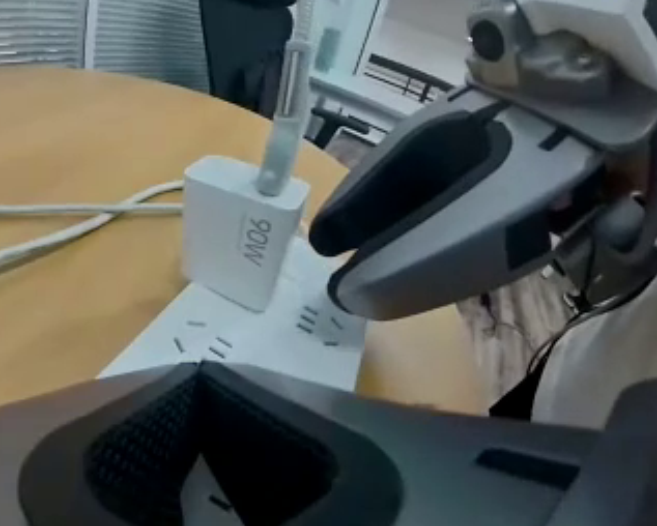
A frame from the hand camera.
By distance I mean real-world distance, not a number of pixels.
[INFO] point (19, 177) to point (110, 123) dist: 173 millimeters.
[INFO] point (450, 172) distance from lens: 156 millimeters.
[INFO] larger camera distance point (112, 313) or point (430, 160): Point (430, 160).
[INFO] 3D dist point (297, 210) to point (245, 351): 63 millimeters.
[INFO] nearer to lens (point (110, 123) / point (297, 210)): Point (297, 210).
